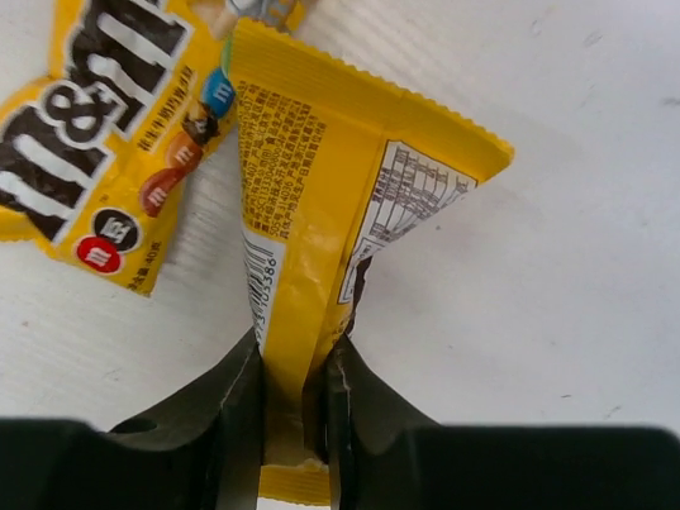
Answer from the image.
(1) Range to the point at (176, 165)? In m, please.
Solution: 0.128 m or so.
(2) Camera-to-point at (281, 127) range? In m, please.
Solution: I'd say 0.107 m.
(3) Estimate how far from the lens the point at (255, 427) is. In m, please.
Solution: That's 0.104 m.
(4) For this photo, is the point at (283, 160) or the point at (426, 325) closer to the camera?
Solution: The point at (283, 160) is the nearer one.
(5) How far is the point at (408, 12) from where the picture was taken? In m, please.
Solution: It's roughly 0.146 m from the lens.
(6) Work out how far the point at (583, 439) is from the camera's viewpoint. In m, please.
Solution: It's about 0.033 m away.
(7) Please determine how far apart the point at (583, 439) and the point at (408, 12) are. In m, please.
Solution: I'd say 0.139 m.
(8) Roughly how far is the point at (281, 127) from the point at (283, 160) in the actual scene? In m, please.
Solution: They're about 0.007 m apart.
